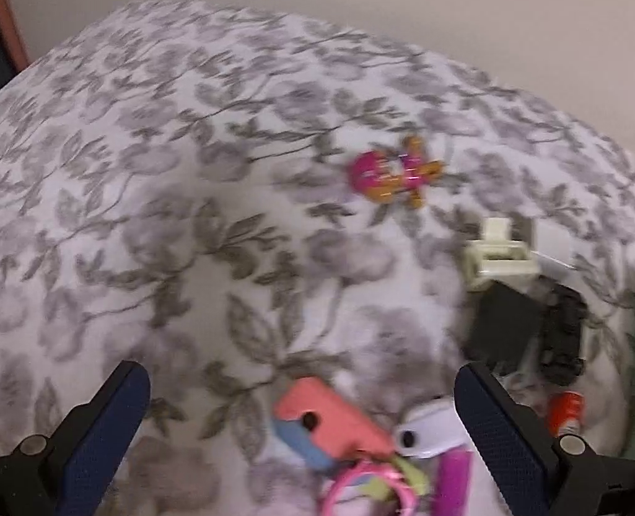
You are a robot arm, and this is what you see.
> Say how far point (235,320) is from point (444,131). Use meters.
about 0.269 metres
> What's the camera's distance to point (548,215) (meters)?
about 0.303 metres
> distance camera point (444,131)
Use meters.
about 0.352 metres
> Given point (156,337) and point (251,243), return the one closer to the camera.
point (156,337)
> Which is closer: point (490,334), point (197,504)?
point (197,504)
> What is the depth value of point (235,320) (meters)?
about 0.250 metres
